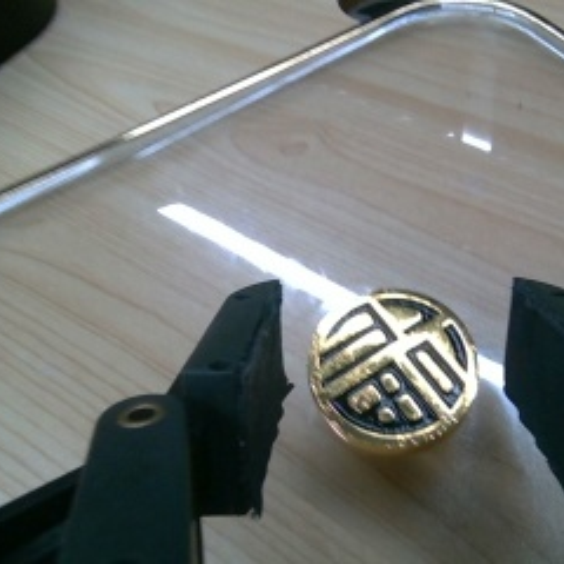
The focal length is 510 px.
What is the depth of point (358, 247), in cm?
14.8
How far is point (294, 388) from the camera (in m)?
0.13
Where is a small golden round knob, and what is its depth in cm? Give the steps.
Location: (391, 346)
Edges: (320, 408), (469, 334)
Size in the image = √((469 - 320)² + (408 - 334)²) = 166 px
True size ≈ 3.3 cm
Distance = focal length · true size / size in the image = 510 · 3.3 / 166 = 10.1 cm
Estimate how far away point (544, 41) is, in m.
0.19
